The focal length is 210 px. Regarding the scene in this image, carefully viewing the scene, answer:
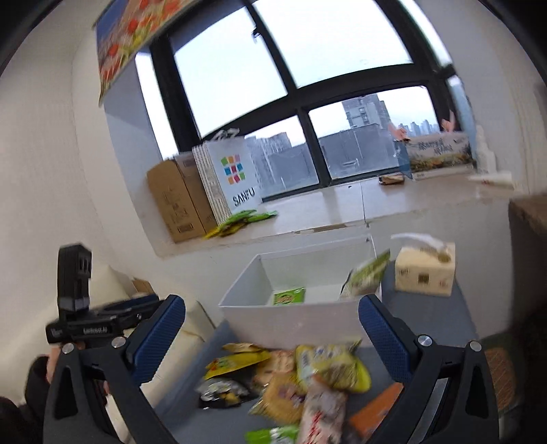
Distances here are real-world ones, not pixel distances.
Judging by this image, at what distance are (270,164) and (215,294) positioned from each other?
0.747 metres

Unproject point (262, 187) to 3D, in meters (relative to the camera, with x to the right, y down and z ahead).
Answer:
(-0.044, -0.286, 1.211)

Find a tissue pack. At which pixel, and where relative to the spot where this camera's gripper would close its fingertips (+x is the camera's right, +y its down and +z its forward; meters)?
(426, 273), offset (0.303, 0.036, 0.192)

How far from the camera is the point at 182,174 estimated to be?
0.831m

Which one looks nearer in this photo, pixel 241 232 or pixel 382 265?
pixel 382 265

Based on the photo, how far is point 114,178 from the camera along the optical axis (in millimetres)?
816

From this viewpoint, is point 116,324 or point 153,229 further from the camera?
point 153,229

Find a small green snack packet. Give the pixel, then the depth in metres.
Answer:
(289, 295), 0.505 metres

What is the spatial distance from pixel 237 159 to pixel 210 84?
57.8cm

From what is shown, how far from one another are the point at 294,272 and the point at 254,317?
204 mm

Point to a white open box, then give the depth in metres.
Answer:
[291, 324], 0.328 metres

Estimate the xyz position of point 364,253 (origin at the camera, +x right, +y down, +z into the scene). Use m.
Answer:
(0.213, 0.039, 0.440)

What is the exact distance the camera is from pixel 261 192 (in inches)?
47.59

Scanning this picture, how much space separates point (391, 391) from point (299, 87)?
1.160 meters

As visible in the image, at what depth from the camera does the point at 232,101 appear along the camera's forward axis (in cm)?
102.8

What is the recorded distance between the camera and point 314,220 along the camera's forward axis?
0.610 metres

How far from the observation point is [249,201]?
3.552 ft

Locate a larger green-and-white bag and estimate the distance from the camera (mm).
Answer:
(364, 277), 257 mm

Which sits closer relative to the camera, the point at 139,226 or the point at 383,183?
the point at 383,183

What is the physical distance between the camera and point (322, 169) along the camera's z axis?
1.014 metres

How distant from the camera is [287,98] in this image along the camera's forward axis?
892mm
